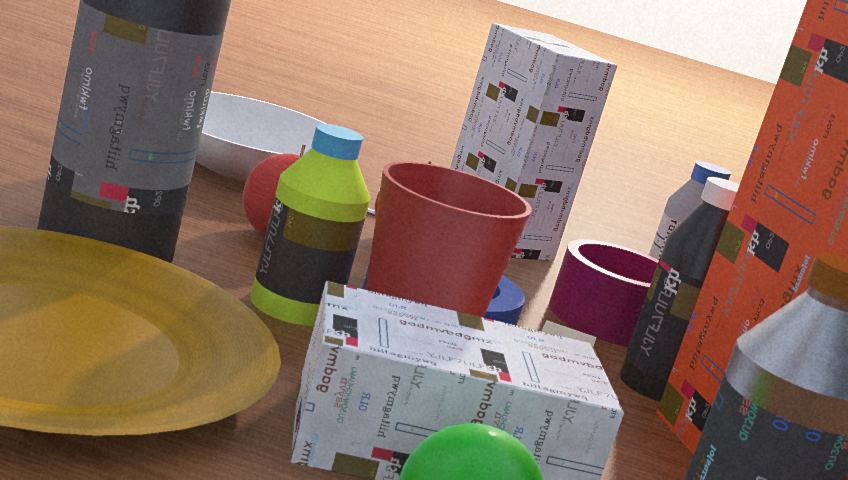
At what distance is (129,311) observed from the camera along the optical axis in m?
0.705

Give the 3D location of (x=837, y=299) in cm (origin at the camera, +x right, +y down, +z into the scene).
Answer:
(18.5, 2.7, 55.1)

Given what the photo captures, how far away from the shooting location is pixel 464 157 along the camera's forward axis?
1.056 meters

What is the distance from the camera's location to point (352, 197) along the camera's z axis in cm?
74.9

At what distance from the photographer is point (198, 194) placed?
0.955 meters

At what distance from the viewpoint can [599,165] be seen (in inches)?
58.19

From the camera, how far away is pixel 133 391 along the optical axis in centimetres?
61.6

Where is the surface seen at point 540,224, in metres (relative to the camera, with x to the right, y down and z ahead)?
(0.097, -0.013, 1.022)

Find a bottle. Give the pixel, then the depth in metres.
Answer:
(312,227), 0.745 metres

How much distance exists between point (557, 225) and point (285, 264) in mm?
341

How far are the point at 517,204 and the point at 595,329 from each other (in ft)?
0.601

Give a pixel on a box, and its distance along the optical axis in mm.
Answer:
(440, 380), 590 mm

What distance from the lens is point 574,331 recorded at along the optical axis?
31.07 inches

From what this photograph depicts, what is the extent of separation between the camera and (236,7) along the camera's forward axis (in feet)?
6.074

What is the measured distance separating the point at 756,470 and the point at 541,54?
49.1cm

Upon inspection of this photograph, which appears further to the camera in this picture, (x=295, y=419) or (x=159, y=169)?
(x=159, y=169)

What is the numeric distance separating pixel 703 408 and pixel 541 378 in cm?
16.9

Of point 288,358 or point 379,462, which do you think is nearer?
point 379,462

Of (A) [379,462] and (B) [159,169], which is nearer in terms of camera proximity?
(A) [379,462]
